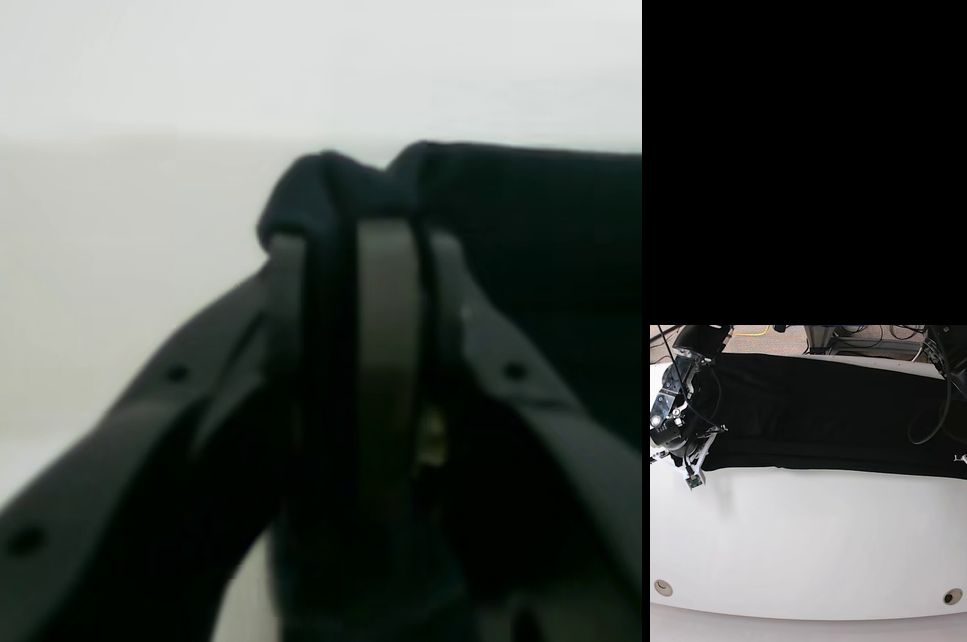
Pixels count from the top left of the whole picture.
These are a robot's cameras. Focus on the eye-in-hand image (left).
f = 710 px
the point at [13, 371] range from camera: 19.8 cm
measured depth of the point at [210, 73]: 17.8 cm
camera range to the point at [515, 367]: 8.8 cm
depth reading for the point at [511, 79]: 16.4 cm
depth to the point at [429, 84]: 16.8 cm
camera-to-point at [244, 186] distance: 17.9 cm
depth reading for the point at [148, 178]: 18.4 cm
